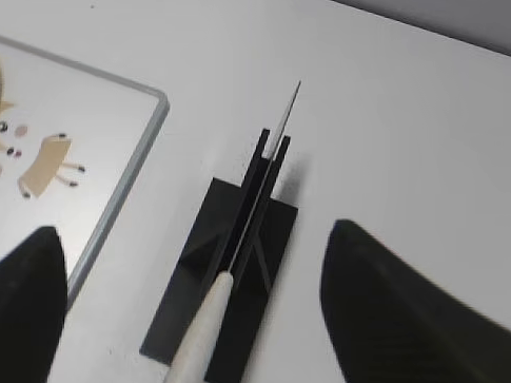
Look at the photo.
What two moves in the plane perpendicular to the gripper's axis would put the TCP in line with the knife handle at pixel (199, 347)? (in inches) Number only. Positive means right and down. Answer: 0.1, 4.8
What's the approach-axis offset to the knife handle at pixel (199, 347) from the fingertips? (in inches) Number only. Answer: 3.9
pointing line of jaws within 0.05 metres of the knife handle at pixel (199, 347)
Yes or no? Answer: no
